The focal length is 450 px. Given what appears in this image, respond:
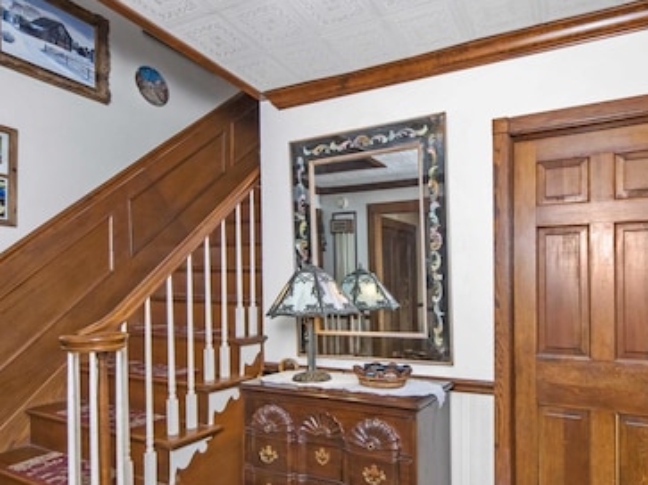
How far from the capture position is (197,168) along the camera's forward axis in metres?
4.02

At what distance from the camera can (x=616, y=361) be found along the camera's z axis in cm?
173

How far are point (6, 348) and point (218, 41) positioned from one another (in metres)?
2.03

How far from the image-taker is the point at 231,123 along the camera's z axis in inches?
172

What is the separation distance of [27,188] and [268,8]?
1897mm

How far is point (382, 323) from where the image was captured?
7.55ft

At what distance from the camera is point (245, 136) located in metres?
4.48

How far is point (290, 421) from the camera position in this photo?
195 cm

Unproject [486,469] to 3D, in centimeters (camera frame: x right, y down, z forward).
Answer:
(76, 105, 192)

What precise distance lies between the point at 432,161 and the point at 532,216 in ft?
1.78

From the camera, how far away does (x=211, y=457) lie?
7.48ft

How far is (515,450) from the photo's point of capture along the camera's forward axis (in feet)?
6.23

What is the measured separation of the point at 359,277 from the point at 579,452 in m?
1.27

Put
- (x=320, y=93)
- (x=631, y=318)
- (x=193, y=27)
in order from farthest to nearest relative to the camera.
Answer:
(x=320, y=93), (x=193, y=27), (x=631, y=318)

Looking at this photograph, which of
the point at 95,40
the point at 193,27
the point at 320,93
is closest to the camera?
the point at 193,27

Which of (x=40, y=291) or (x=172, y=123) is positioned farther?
(x=172, y=123)

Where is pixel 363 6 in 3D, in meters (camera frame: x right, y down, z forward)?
(0.18, -0.94, 1.94)

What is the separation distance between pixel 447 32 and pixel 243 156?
8.83ft

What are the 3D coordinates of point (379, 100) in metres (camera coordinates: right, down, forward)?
(0.31, -0.72, 2.42)

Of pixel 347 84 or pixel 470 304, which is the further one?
pixel 347 84

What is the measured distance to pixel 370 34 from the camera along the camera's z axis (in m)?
2.13

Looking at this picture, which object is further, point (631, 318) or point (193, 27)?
point (193, 27)

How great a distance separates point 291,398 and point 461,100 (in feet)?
5.20
